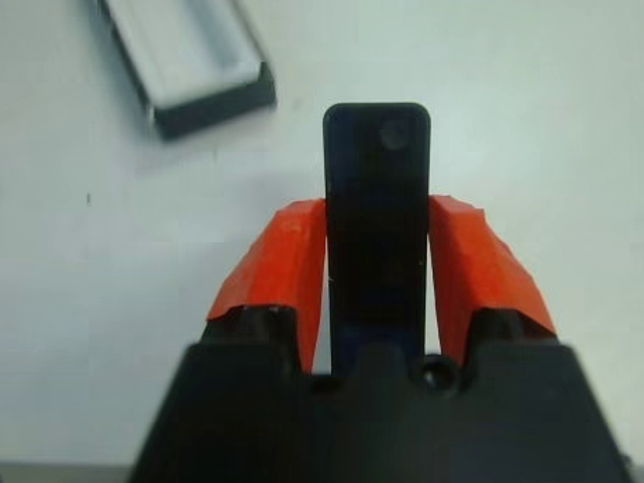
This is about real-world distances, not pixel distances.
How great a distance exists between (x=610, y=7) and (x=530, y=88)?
7.3cm

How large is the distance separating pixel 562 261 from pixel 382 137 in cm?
10.4

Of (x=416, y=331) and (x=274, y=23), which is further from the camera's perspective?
(x=274, y=23)

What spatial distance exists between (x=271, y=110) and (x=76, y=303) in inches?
4.04

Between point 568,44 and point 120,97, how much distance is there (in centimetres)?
20.5

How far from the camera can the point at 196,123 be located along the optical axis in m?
0.17

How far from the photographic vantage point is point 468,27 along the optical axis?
0.640ft

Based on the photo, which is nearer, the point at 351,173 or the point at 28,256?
the point at 351,173

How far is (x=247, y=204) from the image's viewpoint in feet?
0.56

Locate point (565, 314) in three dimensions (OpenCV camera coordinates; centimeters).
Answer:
(9.7, 2.9, 15.8)

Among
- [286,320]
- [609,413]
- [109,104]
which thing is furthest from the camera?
[109,104]

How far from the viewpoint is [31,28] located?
18.9 cm

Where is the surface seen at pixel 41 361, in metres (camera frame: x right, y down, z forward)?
(-0.094, 0.041, 0.153)

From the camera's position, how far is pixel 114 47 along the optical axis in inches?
7.38

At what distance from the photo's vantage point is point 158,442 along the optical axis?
5.1 cm

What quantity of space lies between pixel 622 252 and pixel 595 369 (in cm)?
5.2

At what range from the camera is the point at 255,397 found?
0.181 ft

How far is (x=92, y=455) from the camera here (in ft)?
0.47

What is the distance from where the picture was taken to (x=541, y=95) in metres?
0.18

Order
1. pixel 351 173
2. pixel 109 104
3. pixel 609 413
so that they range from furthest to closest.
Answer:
pixel 109 104 > pixel 609 413 > pixel 351 173

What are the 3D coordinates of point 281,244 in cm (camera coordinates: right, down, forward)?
(-0.9, 0.1, 9.3)

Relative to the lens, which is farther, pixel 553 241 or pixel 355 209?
pixel 553 241
